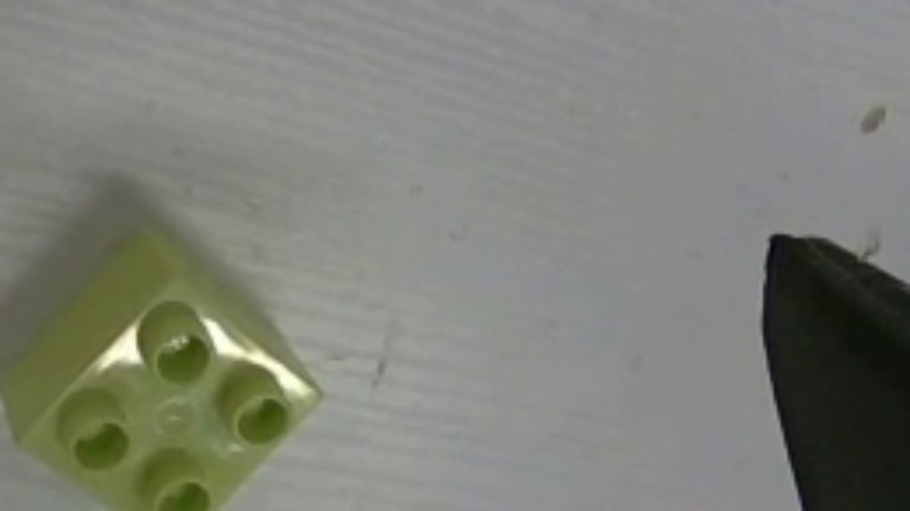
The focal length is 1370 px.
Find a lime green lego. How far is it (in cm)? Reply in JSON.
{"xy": [159, 386], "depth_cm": 18.8}
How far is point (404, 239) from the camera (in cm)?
21.8
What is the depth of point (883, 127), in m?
0.25
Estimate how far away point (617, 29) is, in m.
0.22
